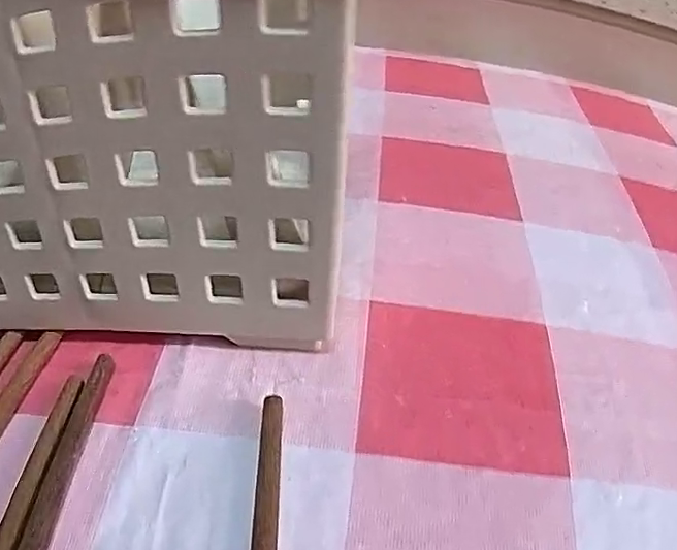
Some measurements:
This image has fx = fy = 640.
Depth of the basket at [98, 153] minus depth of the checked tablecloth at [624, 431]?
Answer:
Approx. -2.8 centimeters.
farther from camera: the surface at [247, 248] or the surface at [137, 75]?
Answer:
The surface at [247, 248].
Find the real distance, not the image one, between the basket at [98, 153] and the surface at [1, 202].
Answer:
Approx. 3.2 centimeters.
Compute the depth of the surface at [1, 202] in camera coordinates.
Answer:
Approx. 14.4 centimeters.
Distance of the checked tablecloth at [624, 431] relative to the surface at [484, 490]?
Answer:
Approx. 5.0 centimeters.
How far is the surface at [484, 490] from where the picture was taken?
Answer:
Approx. 14.6 centimeters.
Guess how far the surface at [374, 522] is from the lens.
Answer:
Approx. 13.7 centimeters.
